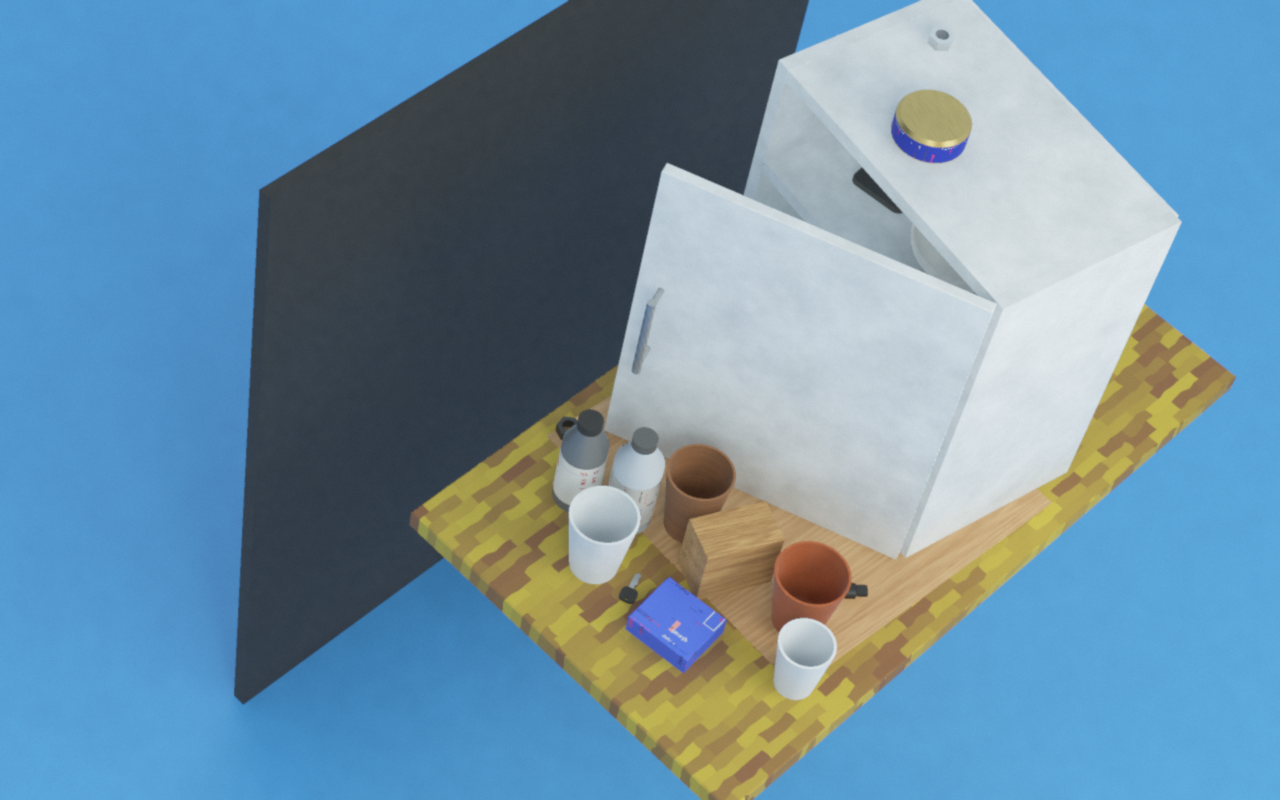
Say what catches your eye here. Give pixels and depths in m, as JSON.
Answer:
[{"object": "box", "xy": [676, 624], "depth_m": 3.134}]

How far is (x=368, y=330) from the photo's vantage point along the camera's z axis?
3.42m

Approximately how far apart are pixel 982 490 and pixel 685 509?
36.3cm

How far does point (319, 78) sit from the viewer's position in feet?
15.19

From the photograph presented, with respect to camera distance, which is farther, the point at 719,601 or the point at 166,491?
the point at 166,491

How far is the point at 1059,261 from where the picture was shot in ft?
9.67

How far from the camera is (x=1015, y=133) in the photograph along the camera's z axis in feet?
10.02

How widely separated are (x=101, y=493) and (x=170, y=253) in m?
0.47

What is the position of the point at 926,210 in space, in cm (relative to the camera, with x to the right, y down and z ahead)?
(30.8, -20.4, 296.6)

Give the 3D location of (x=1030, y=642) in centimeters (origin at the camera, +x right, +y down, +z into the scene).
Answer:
(58.7, 36.4, 414.7)

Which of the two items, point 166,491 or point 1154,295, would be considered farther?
point 1154,295

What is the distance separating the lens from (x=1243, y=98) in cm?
491.7

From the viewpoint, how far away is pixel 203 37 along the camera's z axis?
4647mm

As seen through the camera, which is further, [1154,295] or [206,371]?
[1154,295]

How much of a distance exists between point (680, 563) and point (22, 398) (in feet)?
4.49

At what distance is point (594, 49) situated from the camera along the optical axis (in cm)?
337.2

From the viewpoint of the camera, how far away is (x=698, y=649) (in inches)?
122.83

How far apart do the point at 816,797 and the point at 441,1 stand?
5.335 ft
